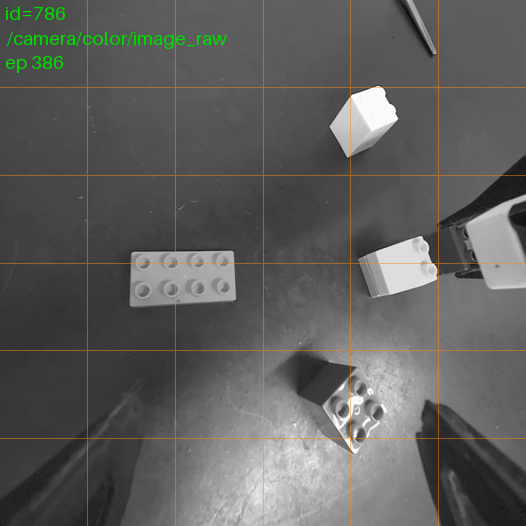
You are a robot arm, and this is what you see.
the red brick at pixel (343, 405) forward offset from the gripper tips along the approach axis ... 5.0 cm.
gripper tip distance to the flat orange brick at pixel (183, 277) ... 11.6 cm.
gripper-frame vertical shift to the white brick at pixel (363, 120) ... Up: 7.2 cm.
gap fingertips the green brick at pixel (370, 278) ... 15.1 cm.
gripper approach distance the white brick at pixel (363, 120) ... 18.7 cm.
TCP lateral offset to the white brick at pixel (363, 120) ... Right: 6.3 cm.
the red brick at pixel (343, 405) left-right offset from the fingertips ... Right: 3.4 cm.
